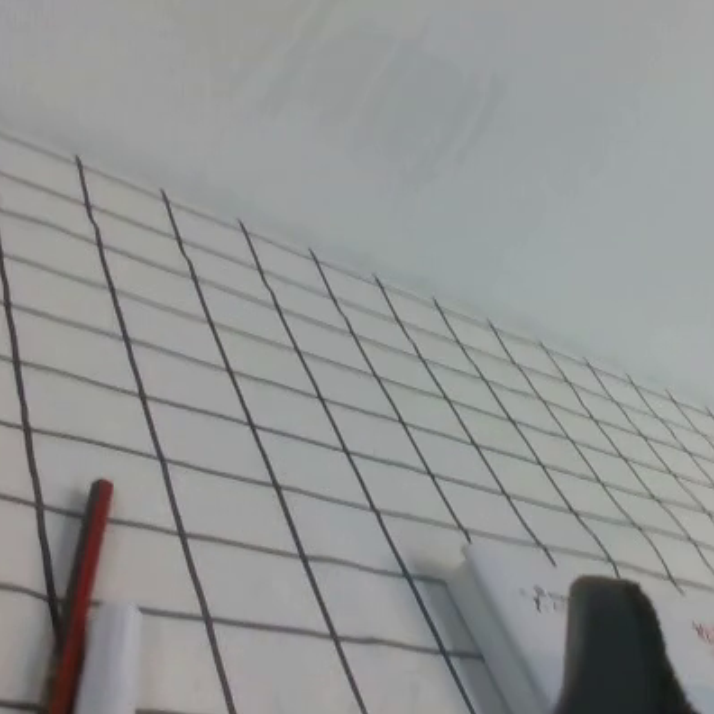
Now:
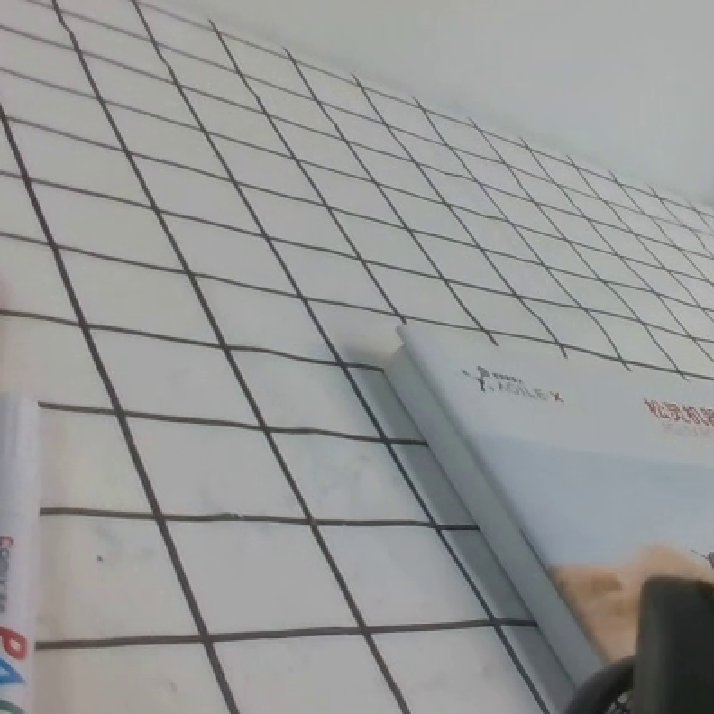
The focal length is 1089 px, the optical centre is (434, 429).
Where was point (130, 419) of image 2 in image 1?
[216, 625]
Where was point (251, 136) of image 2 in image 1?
[339, 355]
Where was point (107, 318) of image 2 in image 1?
[203, 528]
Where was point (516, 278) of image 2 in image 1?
[573, 494]
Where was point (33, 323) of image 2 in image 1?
[139, 532]
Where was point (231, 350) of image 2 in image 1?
[309, 561]
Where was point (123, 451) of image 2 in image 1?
[208, 656]
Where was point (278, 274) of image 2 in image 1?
[355, 488]
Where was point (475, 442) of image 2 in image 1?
[527, 662]
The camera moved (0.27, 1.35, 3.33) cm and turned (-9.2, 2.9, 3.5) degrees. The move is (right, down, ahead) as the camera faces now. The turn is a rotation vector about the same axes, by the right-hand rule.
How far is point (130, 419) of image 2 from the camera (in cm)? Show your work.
In image 1: (216, 625)
Lens distortion: small
With the camera's turn undone = (216, 625) rotated by (9.2, -2.9, -3.5) degrees = (169, 464)
Disparity in y = 464 − 419 = 45 px
Pixels from centre = 464 − 429 = 35 px
Depth = (focal length × move down − pixels from centre × move ahead) / disparity = (1089 × 1.35 − 35 × 3.33) / 45 = (1470.15 − 116.55) / 45 = 1353.6 / 45 = 30.1 cm
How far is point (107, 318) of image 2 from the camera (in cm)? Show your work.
In image 1: (203, 528)
Lens distortion: small
With the camera's turn undone = (203, 528) rotated by (9.2, -2.9, -3.5) degrees = (147, 369)
Disparity in y = 369 − 318 = 51 px
Pixels from centre = 369 − 429 = -60 px
Depth = (focal length × move down − pixels from centre × move ahead) / disparity = (1089 × 1.35 − (-60) × 3.33) / 51 = (1470.15 − (-199.8)) / 51 = 1669.95 / 51 = 32.7 cm
